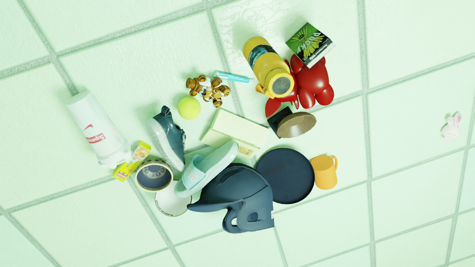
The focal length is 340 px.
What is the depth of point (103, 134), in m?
0.88
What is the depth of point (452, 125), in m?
1.18
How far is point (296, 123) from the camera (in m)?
0.95
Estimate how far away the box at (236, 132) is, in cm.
105.5
